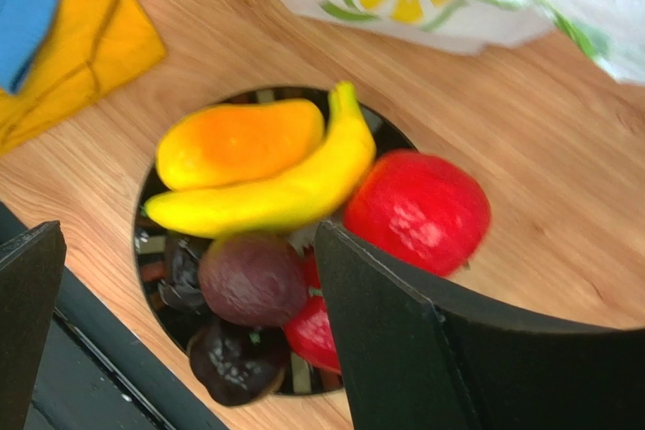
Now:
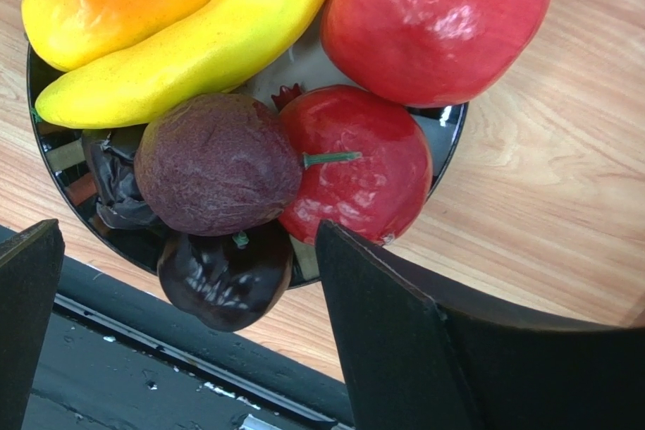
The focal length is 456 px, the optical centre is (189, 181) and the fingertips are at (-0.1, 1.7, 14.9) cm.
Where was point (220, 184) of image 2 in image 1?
[254, 287]
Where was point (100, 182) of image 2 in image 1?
[170, 268]
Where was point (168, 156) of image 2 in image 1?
[226, 261]
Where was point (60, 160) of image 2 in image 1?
[144, 246]
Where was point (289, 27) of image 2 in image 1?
[321, 207]
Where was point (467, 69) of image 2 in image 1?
[428, 264]
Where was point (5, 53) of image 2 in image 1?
[130, 164]
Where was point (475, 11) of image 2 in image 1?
[435, 230]
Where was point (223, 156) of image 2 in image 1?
[260, 271]
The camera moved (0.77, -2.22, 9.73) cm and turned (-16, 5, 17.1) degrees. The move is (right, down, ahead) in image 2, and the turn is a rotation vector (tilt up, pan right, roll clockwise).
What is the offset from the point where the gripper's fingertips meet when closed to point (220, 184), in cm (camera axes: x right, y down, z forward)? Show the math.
Same point in image 1: (254, 287)
Lens distortion: small
With the camera's turn undone = (254, 287) rotated by (16, -5, -17.1) degrees = (222, 142)
Shift in y = 142 - 184 = -42 px
Pixels from centre = 142 - 181 = -39 px
Depth = (focal length * move down - pixels from centre * move ahead) / shift = (456 * (-2.22) - (-39) * 9.73) / (-42) = (-1012.32 - (-379.47)) / (-42) = -632.85 / (-42) = 15.1 cm
Right of the camera = (x - centre x) * depth / focal length = (220 - 189) * 15.1 / 456 = 1.0 cm
Down from the camera = (y - centre y) * depth / focal length = (184 - 181) * 15.1 / 456 = 0.1 cm
From the fingertips = (right, down, depth) - fingertips = (1.0, 0.1, 15.1) - (-0.1, 1.7, 14.9) = (1.1, -1.6, 0.2) cm
If I closed now, would that point be between the fingertips? maybe
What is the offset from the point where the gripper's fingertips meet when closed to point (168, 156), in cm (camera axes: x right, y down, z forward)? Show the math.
Same point in image 1: (226, 261)
Lens distortion: small
With the camera's turn undone = (226, 261) rotated by (16, -5, -17.1) degrees = (189, 126)
Shift in y = 126 - 156 = -30 px
Pixels from centre = 126 - 181 = -55 px
Depth = (focal length * move down - pixels from centre * move ahead) / shift = (456 * (-2.22) - (-55) * 9.73) / (-30) = (-1012.32 - (-535.15)) / (-30) = -477.17 / (-30) = 15.9 cm
Right of the camera = (x - centre x) * depth / focal length = (168 - 189) * 15.9 / 456 = -0.7 cm
Down from the camera = (y - centre y) * depth / focal length = (156 - 181) * 15.9 / 456 = -0.9 cm
From the fingertips = (right, down, depth) - fingertips = (-0.7, -0.9, 15.9) - (-0.1, 1.7, 14.9) = (-0.6, -2.6, 1.0) cm
If I closed now, would that point be between the fingertips? no
